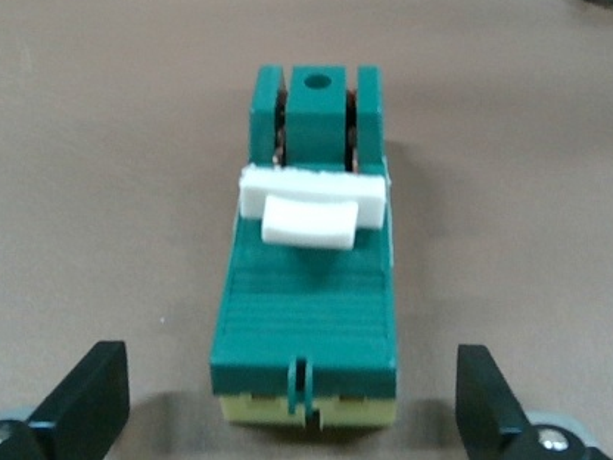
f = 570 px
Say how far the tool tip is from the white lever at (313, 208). 0.051 m
